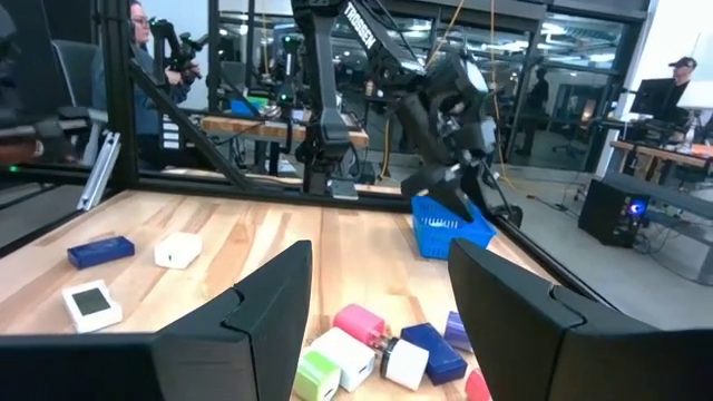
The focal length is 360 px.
> Which way should you move, and how far in each direction, so you point directly at the green charger @ (318, 372)? In mm, please. Positive means right and up.
[-39, -169]
> Moving forward 600mm along where it's aimed, does the hand stay short of the small white cube @ (179, 248)? (Y/N)
N
> How far is the green charger @ (318, 372) beyond where the jaws currently end, along the gripper axis? In mm, please.
118
> Align with the small white cube @ (179, 248): left or right?
left
